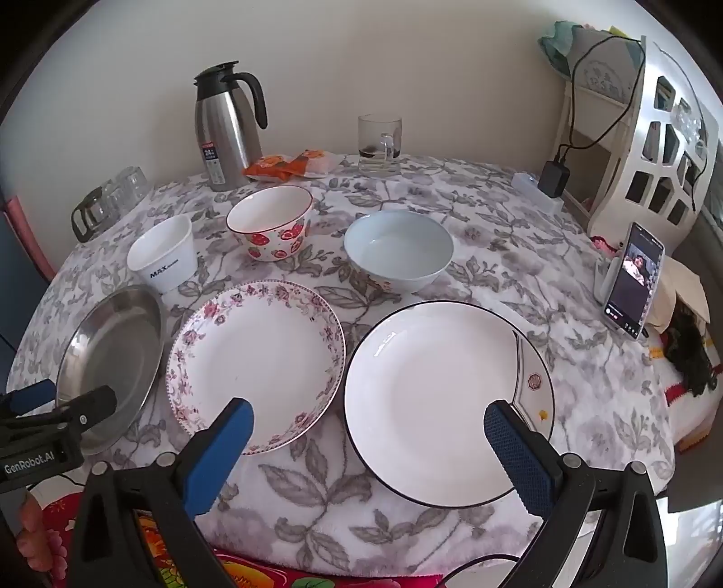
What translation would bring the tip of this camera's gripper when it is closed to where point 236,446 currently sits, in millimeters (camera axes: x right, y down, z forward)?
(-46, 7, -49)

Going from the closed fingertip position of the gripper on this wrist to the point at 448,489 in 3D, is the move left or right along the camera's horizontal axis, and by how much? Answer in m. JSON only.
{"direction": "right", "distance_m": 0.061}

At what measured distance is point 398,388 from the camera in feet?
0.784

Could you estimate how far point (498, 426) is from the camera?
0.087 meters

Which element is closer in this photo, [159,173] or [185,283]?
[185,283]

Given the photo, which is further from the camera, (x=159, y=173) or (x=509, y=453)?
(x=159, y=173)

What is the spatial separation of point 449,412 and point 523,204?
426mm

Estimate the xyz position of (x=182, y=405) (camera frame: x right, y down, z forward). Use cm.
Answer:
(-16.9, 8.0, 20.7)

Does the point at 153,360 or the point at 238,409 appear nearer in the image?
the point at 238,409

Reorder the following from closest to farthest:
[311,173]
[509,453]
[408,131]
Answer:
1. [509,453]
2. [311,173]
3. [408,131]

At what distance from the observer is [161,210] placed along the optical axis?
1.540ft

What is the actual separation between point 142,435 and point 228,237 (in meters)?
0.306

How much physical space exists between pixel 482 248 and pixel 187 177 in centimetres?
73.8

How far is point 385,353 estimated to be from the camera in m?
0.242

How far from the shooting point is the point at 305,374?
0.244m

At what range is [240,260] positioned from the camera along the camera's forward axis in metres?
0.344

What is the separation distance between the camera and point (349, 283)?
1.023ft

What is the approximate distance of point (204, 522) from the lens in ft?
0.519

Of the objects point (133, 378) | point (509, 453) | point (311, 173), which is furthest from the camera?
point (311, 173)

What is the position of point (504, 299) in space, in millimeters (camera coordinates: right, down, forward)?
(160, -22, 294)

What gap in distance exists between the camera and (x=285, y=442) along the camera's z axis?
0.184m

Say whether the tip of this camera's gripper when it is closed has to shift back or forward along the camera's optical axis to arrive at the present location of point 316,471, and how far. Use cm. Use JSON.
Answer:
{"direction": "forward", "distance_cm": 6.7}

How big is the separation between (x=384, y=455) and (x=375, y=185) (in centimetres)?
42.0

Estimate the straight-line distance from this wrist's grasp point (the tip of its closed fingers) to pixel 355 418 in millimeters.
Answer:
81

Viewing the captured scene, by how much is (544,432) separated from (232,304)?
1.081 feet

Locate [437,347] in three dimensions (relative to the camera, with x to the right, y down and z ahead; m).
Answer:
(0.068, 0.027, 0.259)

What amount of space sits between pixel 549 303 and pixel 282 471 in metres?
0.342
